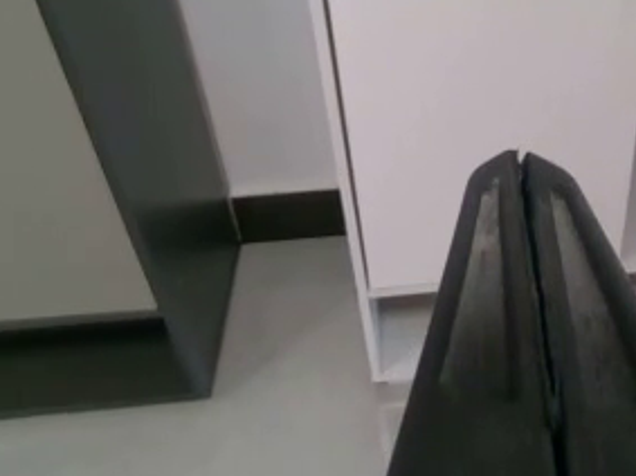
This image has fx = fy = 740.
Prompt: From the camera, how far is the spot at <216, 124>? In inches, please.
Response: Depth: 38.7in.

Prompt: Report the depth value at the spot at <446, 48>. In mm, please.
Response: I'd say 585mm.

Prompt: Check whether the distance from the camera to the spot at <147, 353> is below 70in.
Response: yes

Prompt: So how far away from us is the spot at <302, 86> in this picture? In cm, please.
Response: It's about 93.3cm away.

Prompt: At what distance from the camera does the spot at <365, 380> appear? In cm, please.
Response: Approximately 85.4cm.

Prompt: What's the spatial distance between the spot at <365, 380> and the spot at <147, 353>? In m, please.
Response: 0.250m

